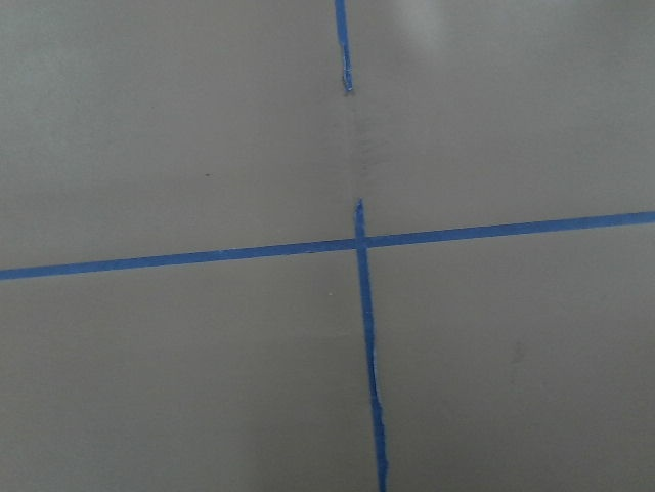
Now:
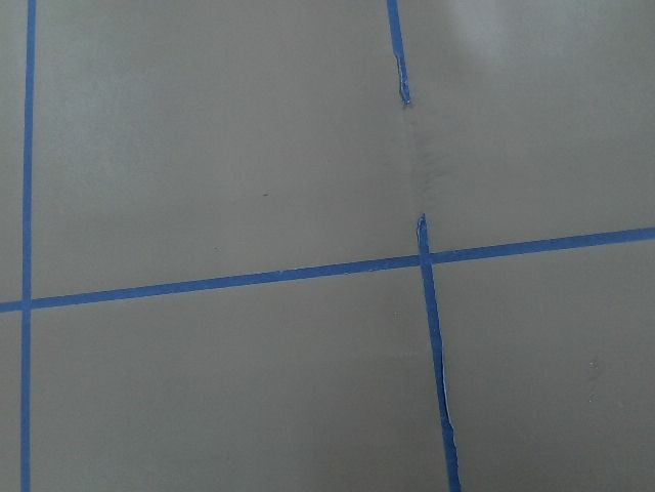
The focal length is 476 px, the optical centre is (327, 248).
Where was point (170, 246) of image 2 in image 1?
[110, 223]
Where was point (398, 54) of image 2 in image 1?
[343, 43]
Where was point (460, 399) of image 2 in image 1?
[388, 378]
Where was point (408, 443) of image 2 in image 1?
[338, 420]
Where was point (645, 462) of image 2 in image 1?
[560, 441]
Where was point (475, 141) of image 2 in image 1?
[413, 130]
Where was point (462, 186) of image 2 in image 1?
[399, 172]
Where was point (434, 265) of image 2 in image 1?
[369, 249]
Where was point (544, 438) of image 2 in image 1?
[467, 416]
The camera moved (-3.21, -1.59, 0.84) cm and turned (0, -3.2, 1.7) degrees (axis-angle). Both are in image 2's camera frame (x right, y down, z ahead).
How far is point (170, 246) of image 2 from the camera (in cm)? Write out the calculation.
Same point in image 1: (110, 223)
Lens distortion: small
With the camera's turn undone = (110, 223) rotated by (0, 3.2, -1.7) degrees = (141, 229)
Parallax in x = 141 − 170 = -29 px
Pixels from centre = 141 − 327 = -186 px
Depth = (focal length × move right − pixels from centre × move ahead) ÷ parallax = (476 × (-3.21) − (-186) × 0.84) ÷ (-29) = (-1527.96 − (-156.24)) ÷ (-29) = -1371.72 ÷ (-29) = 47.3 cm
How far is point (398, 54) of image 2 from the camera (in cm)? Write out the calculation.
Same point in image 1: (343, 43)
Lens distortion: small
With the camera's turn undone = (343, 43) rotated by (0, 3.2, -1.7) degrees = (364, 42)
Parallax in x = 364 − 398 = -34 px
Pixels from centre = 364 − 327 = 37 px
Depth = (focal length × move right − pixels from centre × move ahead) ÷ parallax = (476 × (-3.21) − 37 × 0.84) ÷ (-34) = (-1527.96 − 31.08) ÷ (-34) = -1559.04 ÷ (-34) = 45.9 cm
